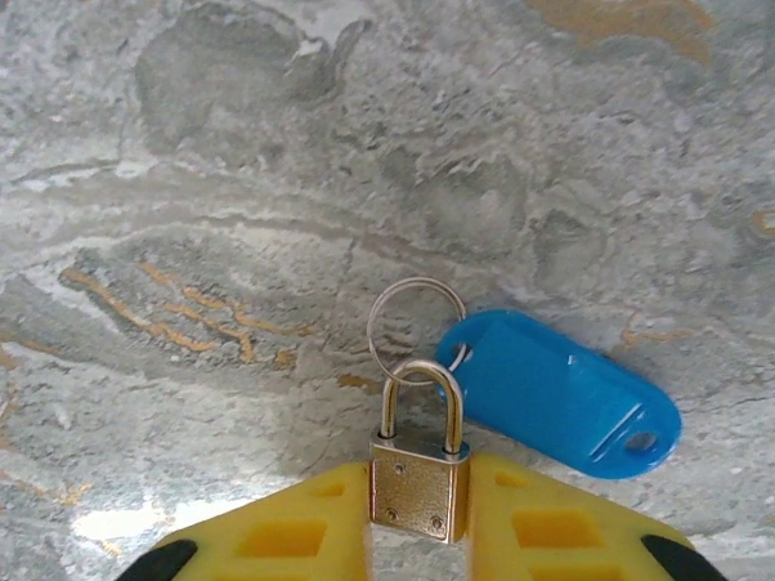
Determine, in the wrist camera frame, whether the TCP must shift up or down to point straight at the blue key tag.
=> up
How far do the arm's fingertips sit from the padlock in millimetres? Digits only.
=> 4
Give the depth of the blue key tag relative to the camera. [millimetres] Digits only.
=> 89
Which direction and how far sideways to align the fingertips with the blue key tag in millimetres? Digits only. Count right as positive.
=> +25
